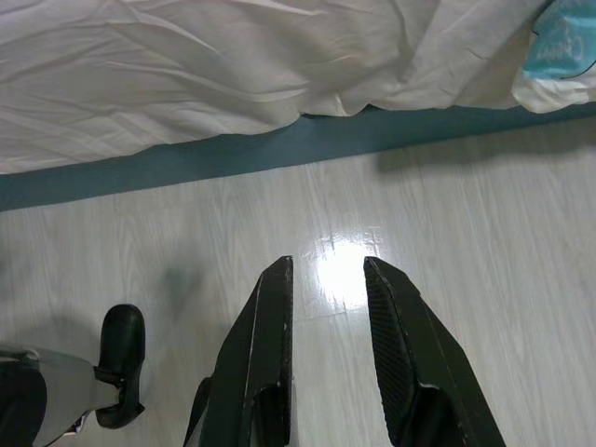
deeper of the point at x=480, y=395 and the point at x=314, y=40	the point at x=314, y=40
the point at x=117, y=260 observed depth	68 cm
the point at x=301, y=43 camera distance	37 cm
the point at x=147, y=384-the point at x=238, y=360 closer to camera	the point at x=238, y=360
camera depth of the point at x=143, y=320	66 cm
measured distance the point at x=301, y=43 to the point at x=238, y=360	35 cm
